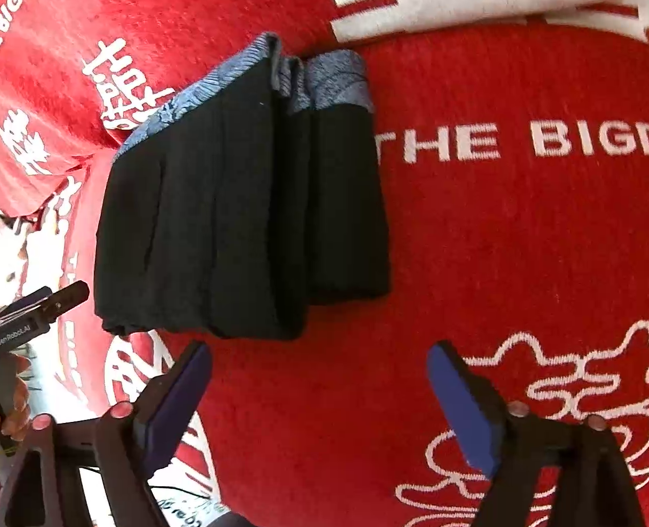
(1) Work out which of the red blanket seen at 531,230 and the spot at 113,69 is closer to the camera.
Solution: red blanket seen at 531,230
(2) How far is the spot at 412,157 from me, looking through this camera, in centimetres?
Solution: 18.9
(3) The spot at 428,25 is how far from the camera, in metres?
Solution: 0.183
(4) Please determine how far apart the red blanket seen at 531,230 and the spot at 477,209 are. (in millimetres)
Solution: 35
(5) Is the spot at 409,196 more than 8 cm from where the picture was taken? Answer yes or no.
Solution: yes
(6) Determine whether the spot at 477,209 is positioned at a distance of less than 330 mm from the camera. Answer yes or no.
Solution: yes
